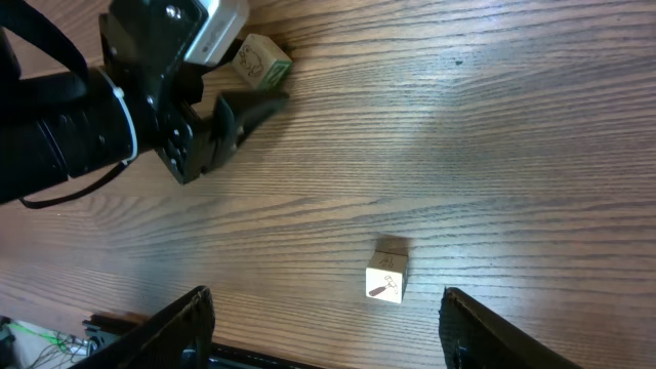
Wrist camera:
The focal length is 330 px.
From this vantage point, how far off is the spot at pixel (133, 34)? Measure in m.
approx. 0.177 m
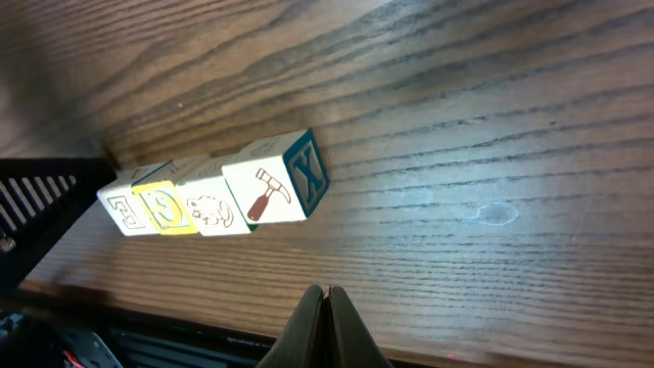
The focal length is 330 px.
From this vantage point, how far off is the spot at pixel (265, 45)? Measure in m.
approx. 0.135 m
